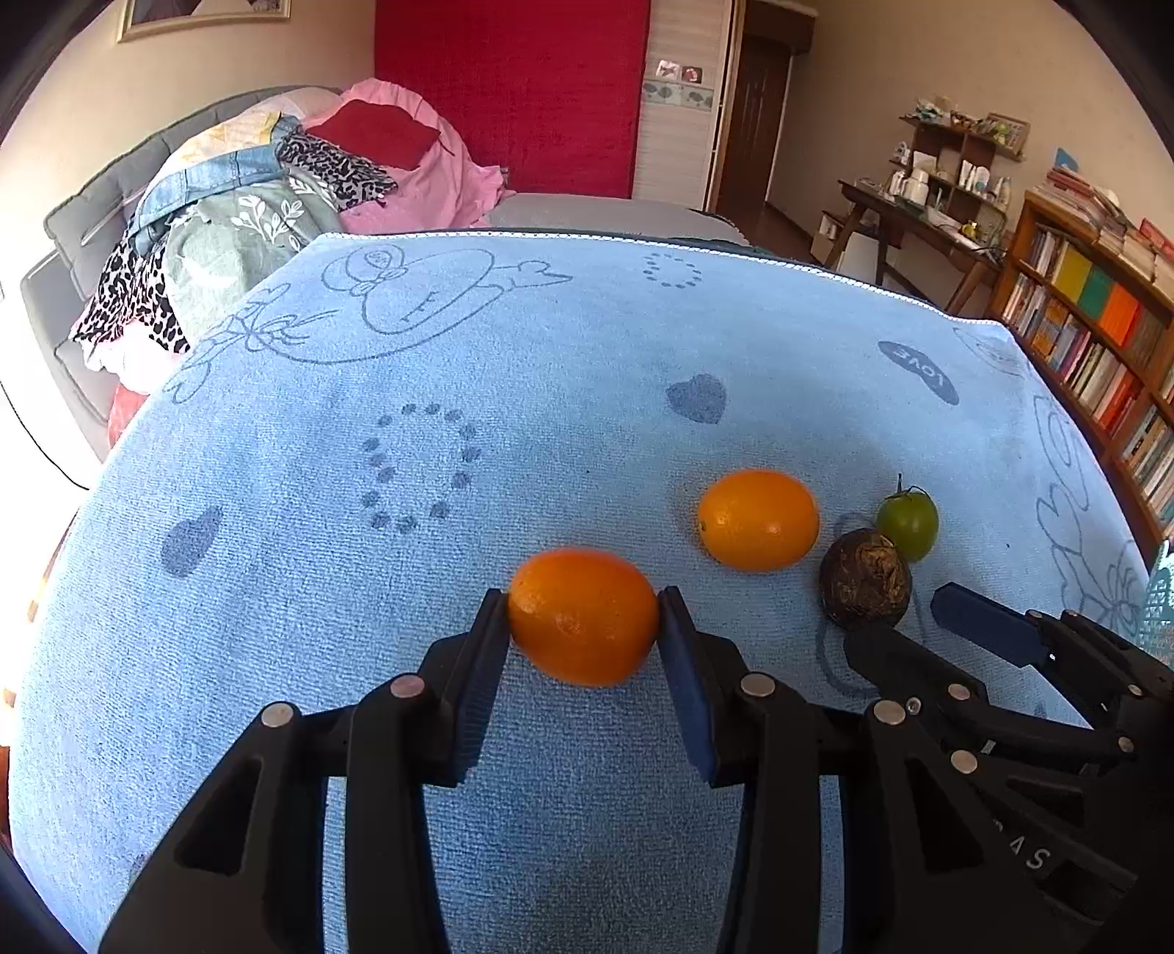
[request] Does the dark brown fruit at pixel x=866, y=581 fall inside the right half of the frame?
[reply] yes
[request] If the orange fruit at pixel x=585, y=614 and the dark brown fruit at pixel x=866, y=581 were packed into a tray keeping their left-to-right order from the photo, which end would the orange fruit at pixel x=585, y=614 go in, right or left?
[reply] left
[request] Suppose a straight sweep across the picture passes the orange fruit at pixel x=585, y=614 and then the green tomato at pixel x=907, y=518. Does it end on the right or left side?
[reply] right
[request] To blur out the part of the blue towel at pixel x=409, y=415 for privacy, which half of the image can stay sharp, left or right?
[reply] right
